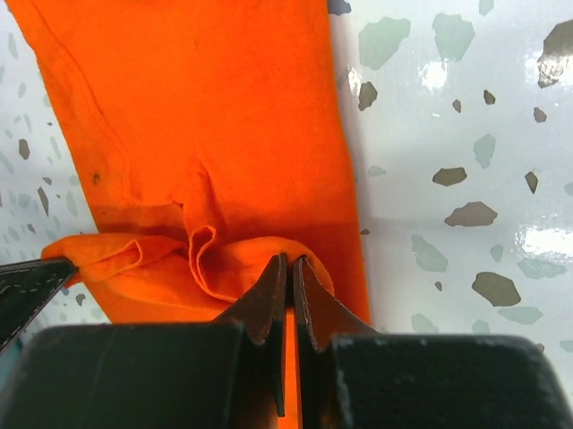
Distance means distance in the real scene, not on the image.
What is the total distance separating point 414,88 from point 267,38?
0.069 metres

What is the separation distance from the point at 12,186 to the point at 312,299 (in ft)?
1.141

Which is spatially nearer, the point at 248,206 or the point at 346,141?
the point at 346,141

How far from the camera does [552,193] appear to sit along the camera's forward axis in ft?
0.467

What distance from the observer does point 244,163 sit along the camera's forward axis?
18.4 cm

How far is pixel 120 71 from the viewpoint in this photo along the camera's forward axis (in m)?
0.205

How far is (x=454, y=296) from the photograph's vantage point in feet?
0.572

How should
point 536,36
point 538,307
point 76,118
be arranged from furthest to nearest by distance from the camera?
point 76,118
point 538,307
point 536,36

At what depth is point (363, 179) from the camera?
17.4cm

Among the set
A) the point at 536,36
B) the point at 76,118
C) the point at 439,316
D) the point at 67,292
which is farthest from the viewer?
the point at 67,292

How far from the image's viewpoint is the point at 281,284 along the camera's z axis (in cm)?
10.7

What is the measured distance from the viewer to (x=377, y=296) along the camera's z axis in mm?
193

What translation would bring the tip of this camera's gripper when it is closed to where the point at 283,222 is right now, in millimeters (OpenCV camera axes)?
(-4, -17, 38)

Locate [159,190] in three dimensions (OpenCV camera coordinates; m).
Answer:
(-0.083, -0.018, 0.219)

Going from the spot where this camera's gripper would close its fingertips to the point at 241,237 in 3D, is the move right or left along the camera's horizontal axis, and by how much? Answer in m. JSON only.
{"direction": "left", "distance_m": 0.029}

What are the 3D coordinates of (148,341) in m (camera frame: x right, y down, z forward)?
(-0.014, 0.011, 0.033)

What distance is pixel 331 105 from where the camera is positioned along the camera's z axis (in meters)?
0.161

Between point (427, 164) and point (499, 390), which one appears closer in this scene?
point (499, 390)

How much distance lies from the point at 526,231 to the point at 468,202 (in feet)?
0.088

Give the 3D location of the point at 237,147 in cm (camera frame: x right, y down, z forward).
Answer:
(-2.9, -3.8, 18.3)

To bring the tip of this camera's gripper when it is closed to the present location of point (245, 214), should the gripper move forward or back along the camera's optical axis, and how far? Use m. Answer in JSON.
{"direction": "forward", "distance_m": 0.046}

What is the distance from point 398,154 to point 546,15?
7.1 centimetres

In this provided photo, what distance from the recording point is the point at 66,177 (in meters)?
0.278

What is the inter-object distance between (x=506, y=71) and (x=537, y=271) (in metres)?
0.087

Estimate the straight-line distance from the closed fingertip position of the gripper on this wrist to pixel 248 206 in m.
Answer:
0.055

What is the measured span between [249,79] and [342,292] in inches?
4.67

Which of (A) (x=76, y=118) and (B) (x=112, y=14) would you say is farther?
(A) (x=76, y=118)
